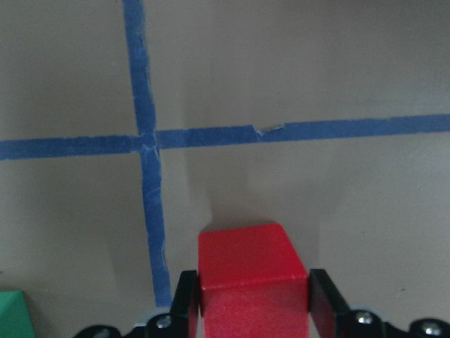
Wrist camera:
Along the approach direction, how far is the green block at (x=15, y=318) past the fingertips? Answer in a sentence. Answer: Depth-wise, along the approach, the green block at (x=15, y=318) lies in front of the fingers by 12 millimetres.
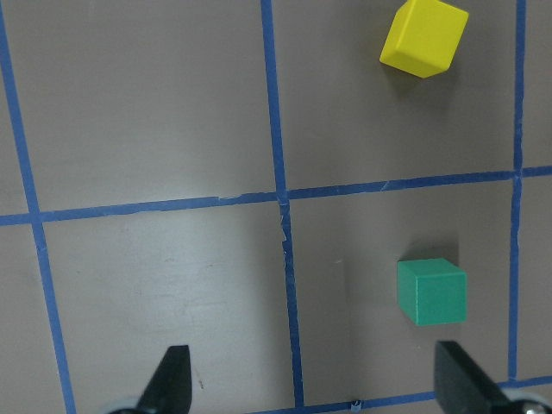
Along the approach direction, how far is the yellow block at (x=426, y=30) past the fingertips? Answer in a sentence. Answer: Depth-wise, along the approach, the yellow block at (x=426, y=30) lies in front of the fingers by 193 millimetres.
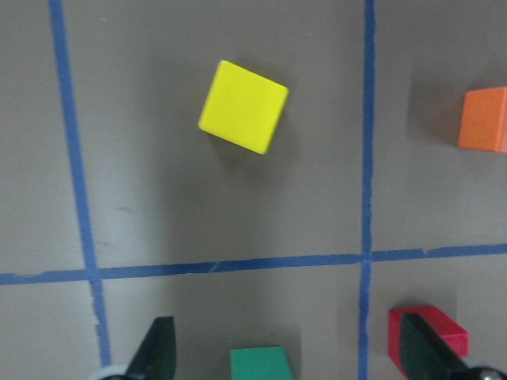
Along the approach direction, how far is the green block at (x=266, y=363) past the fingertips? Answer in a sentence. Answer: Depth-wise, along the approach, the green block at (x=266, y=363) lies in front of the fingers by 143 millimetres.
